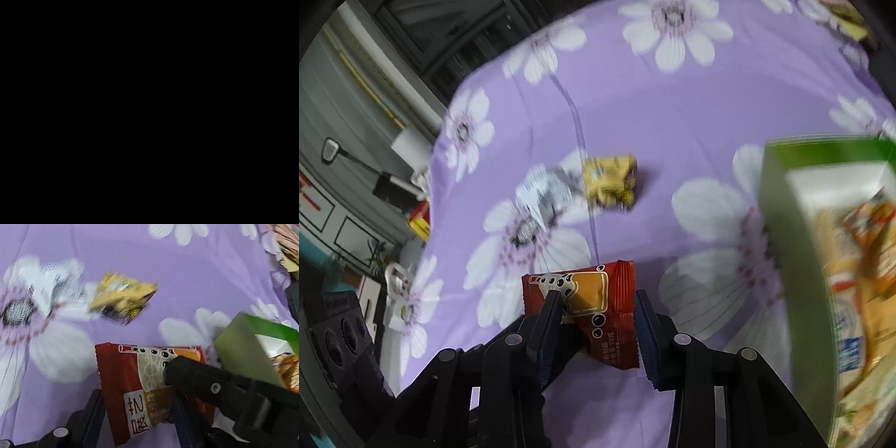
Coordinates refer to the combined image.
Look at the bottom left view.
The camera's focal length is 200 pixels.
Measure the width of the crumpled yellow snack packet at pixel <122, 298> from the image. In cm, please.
approximately 6.6 cm
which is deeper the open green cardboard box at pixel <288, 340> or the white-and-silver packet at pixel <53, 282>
the open green cardboard box
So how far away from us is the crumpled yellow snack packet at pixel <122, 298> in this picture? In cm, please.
approximately 21.9 cm
